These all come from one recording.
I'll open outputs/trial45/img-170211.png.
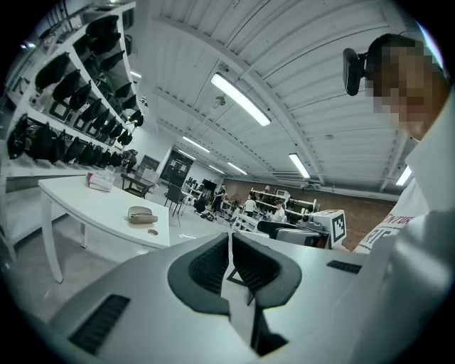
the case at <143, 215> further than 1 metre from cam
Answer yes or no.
No
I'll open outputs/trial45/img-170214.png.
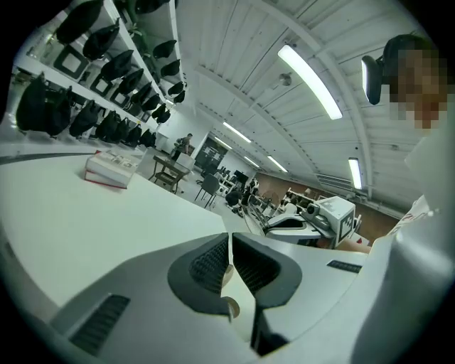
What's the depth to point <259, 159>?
Around 4.46 metres
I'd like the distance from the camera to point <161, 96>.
Around 1.02 metres
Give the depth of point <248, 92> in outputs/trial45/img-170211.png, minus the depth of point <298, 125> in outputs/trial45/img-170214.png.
-0.55 metres
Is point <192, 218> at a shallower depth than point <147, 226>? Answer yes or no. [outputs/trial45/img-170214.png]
No
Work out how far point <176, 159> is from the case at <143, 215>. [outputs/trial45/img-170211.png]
Around 4.54 metres
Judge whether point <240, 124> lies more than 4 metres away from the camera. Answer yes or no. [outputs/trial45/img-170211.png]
No
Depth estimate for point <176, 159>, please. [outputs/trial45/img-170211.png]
Around 4.45 metres
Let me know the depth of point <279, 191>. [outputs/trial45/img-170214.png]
Around 4.38 metres
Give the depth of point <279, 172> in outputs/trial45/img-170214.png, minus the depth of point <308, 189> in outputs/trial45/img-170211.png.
1.04 metres
